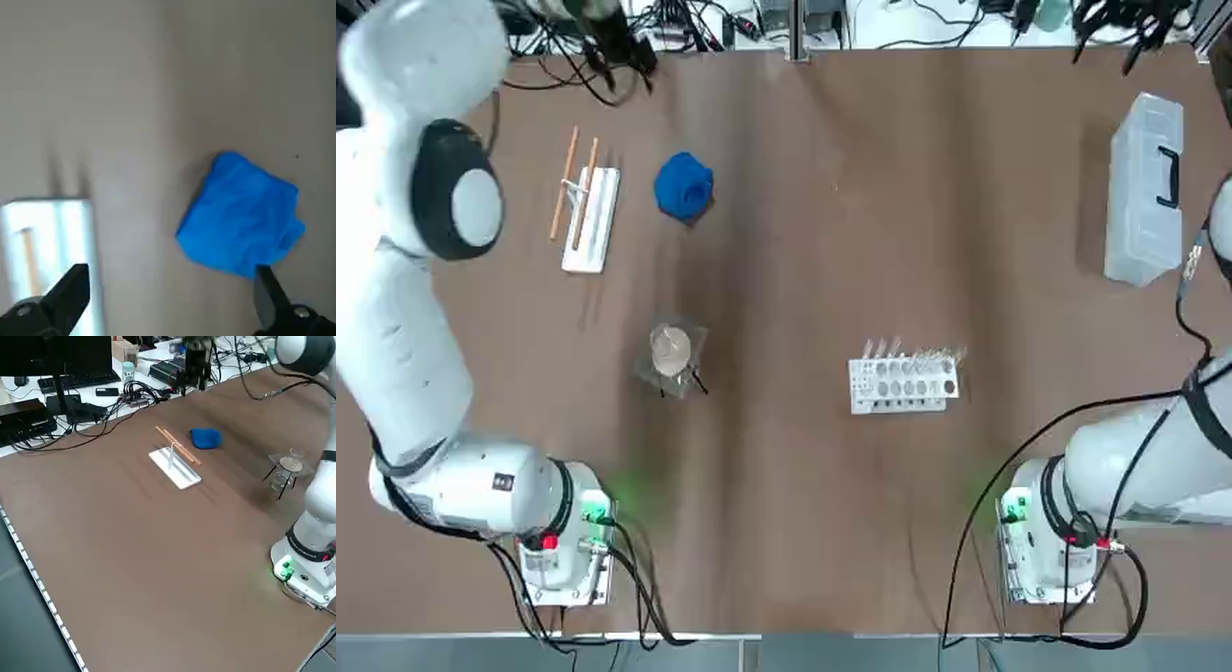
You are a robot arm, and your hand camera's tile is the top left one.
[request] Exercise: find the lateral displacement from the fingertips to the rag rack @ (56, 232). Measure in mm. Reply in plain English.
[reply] The arm's lateral step to align the jaws with the rag rack @ (56, 232) is 157 mm to the left.
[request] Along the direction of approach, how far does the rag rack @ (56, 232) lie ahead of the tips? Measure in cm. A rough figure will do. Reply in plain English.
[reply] Moving straight along its axis, the tool tip reaches the level of the rag rack @ (56, 232) after 18 cm.
